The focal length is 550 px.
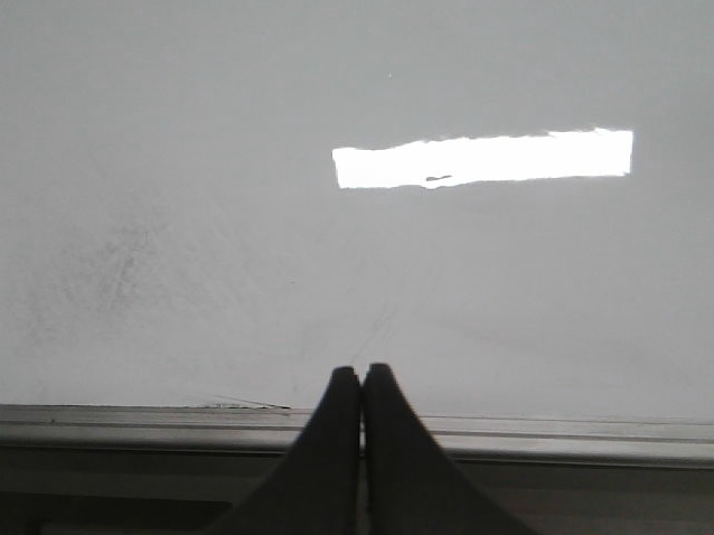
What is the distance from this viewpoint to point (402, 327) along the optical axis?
293mm

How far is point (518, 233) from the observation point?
0.972ft

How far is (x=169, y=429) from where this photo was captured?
294mm

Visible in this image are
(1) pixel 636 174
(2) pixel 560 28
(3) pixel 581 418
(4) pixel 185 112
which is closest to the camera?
(3) pixel 581 418

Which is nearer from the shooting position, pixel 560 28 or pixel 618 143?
pixel 618 143

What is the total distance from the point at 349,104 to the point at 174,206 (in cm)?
12.5

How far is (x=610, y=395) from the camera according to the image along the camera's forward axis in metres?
0.266

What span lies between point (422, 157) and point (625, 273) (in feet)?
0.412

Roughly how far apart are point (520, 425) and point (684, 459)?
71 mm

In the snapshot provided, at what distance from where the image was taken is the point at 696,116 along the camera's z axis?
0.976 feet

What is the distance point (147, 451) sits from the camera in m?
0.301

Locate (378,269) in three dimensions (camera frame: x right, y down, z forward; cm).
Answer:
(1.2, 0.1, 30.4)

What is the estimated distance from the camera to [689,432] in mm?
255

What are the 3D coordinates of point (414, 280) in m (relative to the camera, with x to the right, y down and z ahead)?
(0.032, 0.007, 0.299)

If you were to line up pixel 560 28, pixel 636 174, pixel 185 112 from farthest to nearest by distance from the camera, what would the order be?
pixel 185 112 > pixel 560 28 > pixel 636 174

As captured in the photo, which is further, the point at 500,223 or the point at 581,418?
the point at 500,223

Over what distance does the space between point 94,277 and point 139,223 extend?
4.1cm

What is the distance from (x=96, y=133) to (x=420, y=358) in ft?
0.847

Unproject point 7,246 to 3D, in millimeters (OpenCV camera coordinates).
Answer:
(-221, -13, 352)

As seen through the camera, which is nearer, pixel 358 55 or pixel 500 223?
pixel 500 223

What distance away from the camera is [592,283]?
0.925 feet

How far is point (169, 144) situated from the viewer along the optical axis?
353mm

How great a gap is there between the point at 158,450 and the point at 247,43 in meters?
0.257
